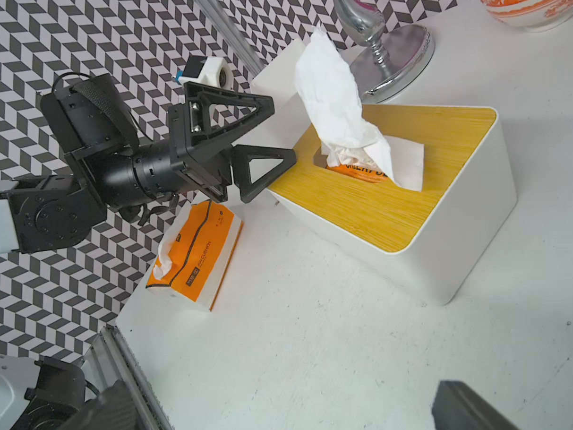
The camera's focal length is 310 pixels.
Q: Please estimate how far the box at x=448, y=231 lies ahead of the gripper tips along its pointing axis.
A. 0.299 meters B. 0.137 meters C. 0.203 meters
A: B. 0.137 meters
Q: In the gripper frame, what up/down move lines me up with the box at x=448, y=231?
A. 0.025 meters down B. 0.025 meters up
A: A. 0.025 meters down
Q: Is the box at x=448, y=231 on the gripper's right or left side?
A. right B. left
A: A. right
